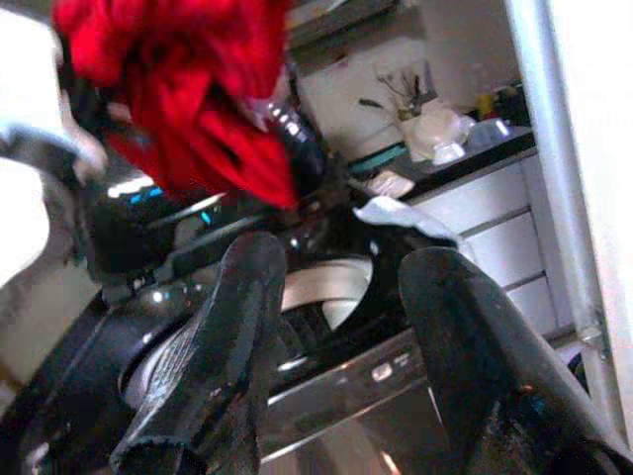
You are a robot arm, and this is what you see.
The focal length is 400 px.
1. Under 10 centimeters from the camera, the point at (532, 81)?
Nope
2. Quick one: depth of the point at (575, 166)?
~27.8 centimeters
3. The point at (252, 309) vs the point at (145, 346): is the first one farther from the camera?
Nope
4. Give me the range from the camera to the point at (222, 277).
~8.1 centimeters
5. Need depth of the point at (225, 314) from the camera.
~6.8 centimeters
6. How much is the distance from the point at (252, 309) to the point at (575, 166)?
~28.8 centimeters
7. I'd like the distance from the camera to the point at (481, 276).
~8.4 centimeters
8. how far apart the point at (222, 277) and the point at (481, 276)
~5.4 centimeters
